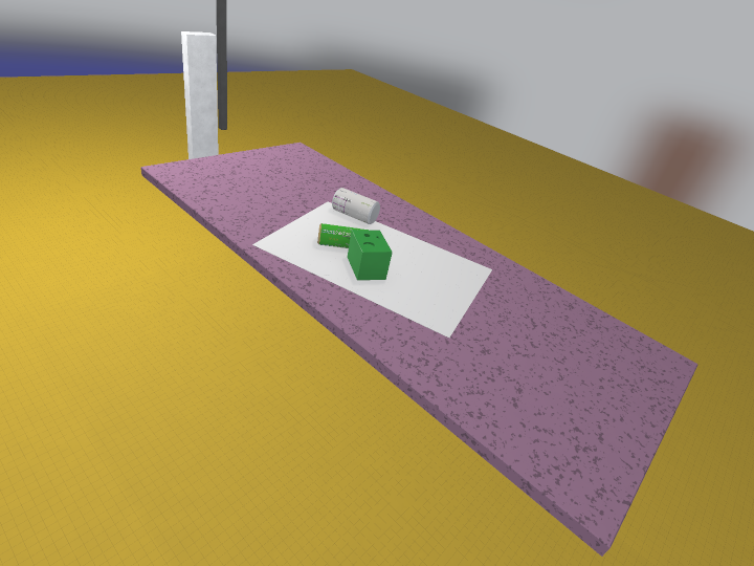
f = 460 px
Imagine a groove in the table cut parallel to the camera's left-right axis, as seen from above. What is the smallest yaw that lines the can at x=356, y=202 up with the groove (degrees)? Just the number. 28
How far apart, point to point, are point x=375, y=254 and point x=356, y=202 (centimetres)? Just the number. 27.9
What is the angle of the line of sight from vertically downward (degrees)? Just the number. 55
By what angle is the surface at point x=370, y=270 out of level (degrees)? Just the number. 90
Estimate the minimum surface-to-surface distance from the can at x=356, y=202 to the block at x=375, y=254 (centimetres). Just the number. 14.3
